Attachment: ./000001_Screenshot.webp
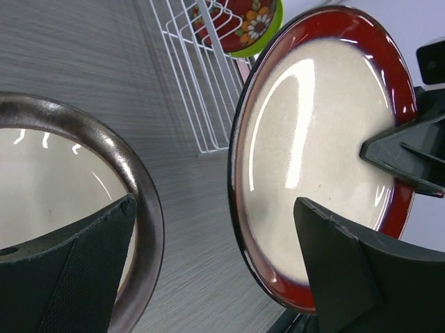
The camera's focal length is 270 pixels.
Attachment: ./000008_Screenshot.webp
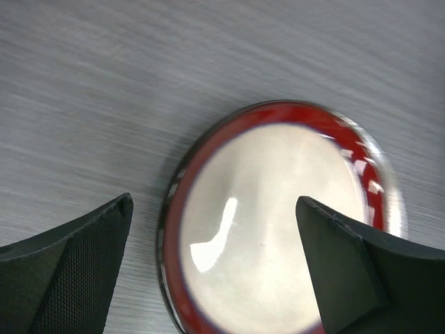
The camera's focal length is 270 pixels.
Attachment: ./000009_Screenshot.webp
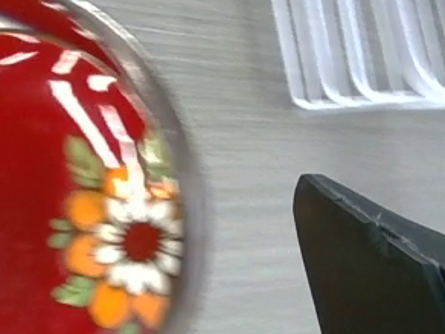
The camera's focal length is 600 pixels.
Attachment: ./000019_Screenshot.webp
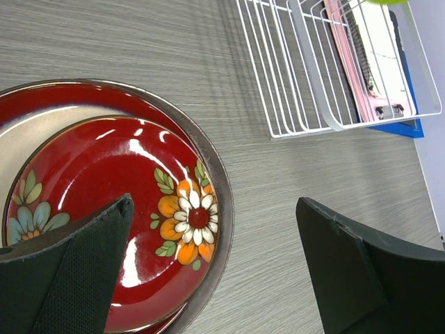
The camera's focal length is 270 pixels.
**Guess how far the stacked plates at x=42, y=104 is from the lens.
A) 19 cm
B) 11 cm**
A

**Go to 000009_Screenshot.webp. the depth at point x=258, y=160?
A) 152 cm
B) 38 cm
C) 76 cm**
B

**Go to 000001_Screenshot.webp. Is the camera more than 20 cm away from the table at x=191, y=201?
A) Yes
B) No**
A

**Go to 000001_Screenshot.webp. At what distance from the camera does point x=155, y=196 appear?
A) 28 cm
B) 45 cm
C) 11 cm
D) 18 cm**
A

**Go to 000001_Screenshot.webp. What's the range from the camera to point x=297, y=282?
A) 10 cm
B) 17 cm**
B

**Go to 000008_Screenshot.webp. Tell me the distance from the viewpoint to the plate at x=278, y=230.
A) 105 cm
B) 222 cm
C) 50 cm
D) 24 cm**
D

